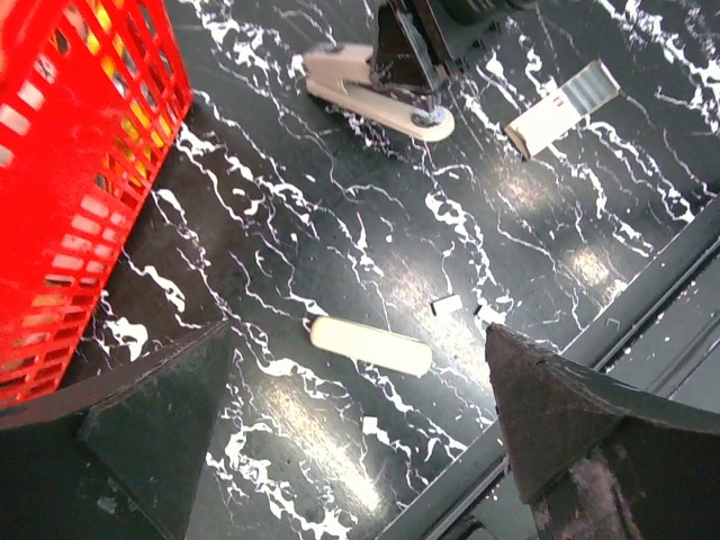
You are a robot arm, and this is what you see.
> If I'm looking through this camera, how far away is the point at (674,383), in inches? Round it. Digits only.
17
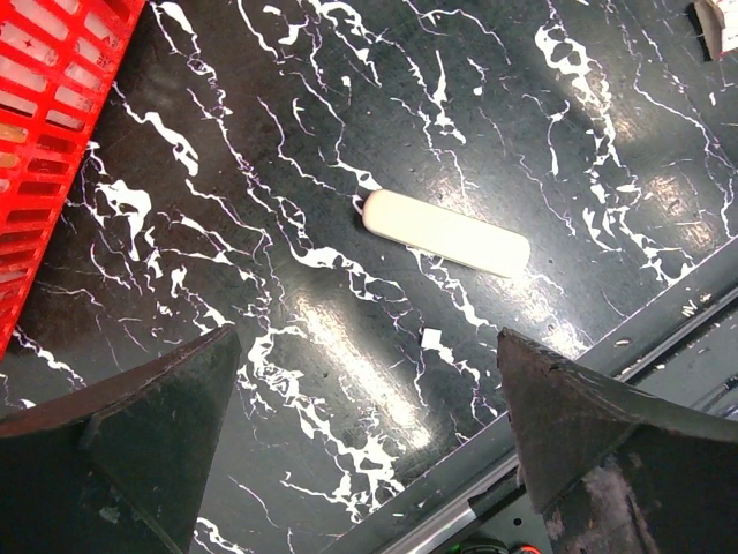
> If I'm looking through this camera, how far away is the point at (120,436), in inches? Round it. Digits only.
3
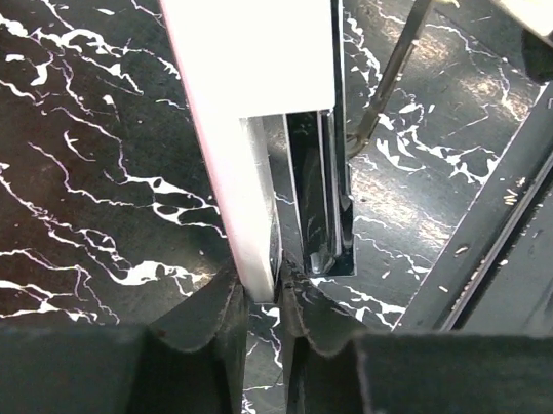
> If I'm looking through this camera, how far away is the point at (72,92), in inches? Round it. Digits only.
11
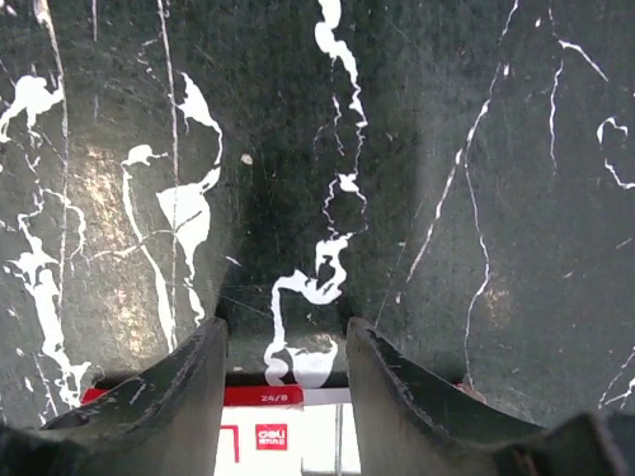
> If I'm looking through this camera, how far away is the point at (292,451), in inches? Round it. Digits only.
6
